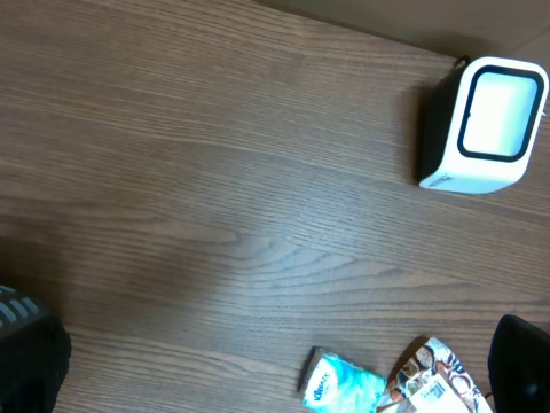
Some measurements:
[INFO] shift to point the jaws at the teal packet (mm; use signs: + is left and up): [-81, -243]
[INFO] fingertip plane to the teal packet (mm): 174
